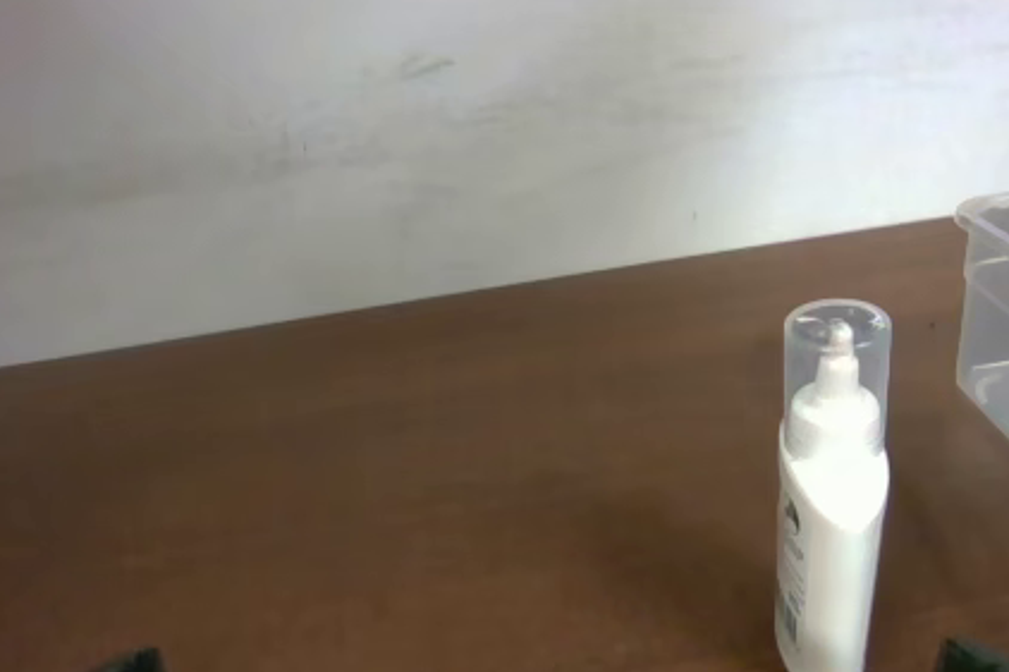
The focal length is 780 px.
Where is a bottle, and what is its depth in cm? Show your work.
Location: (833, 465)
Endpoints: (781, 498), (886, 501)
Size in pixels = sqrt((886 - 781)**2 + (501 - 498)**2) = 105 px
Physical size ~ 3.0 cm
Distance from the camera = focal length * physical size / size in pixels = 780 * 3.0 / 105 = 22.3 cm
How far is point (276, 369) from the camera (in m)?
0.560
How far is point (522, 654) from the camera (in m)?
0.313
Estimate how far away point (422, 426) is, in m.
0.468
